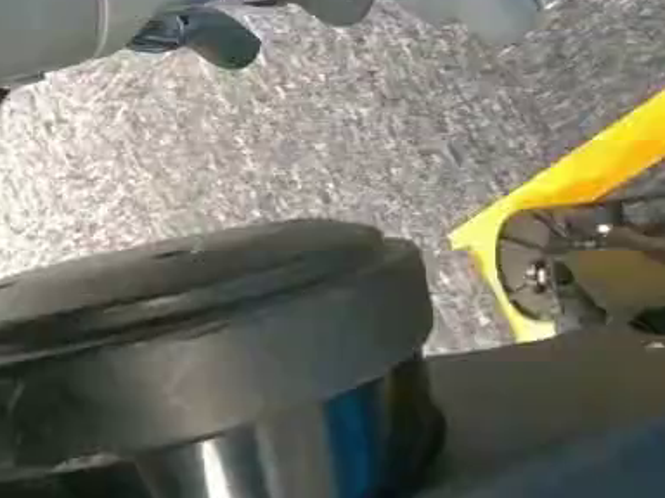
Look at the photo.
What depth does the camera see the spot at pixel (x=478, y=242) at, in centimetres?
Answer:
The depth is 27.1 centimetres.
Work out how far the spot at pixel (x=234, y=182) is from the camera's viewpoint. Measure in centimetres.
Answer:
The camera is 33.3 centimetres from the spot at pixel (x=234, y=182).
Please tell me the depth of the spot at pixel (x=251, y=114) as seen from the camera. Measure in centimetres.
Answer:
About 32.5 centimetres.
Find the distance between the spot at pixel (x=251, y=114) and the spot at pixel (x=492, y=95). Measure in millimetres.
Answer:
The distance is about 111 millimetres.
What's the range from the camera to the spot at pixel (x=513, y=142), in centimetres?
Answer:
I'd say 26.0 centimetres.
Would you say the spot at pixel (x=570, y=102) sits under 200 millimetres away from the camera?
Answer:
No
